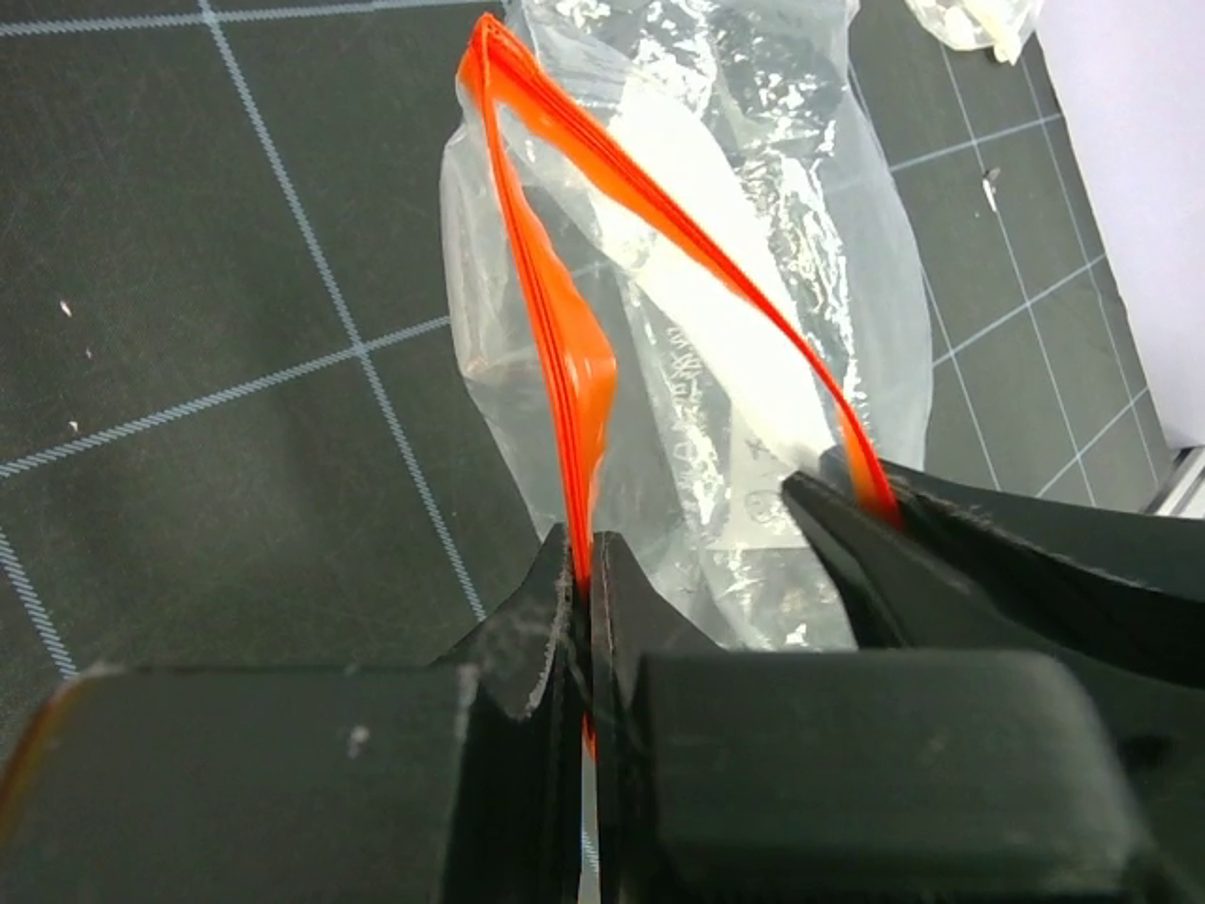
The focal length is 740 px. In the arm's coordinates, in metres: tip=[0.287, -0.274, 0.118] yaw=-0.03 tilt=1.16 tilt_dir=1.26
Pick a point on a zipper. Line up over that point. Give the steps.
Zipper: pixel (546, 321)
Going straight down, the gripper lands at: (415, 568)
Gap right in the image ≈ -0.029 m (measured in the arm's xy plane; from this camera angle, the point appears right of the landing spot)
Gap up in the image ≈ 0.030 m
Image right, in the arm's axes = (cos(yaw), sin(yaw)) = (cos(-0.03), sin(-0.03)) = (1.000, -0.030)
Image up, in the arm's axes = (-sin(yaw), cos(yaw)) = (0.030, 1.000)
Move = gap right × image right + gap up × image up = -0.029 × (1.000, -0.030) + 0.030 × (0.030, 1.000) = (-0.028, 0.031) m
Goal = tip + move = (0.287, -0.274) + (-0.028, 0.031) = (0.259, -0.243) m
Length of the move = √((-0.028)² + 0.031²) = 0.042 m
Lined up already (within 0.02 m)? 0.042 ≥ 0.02, so no
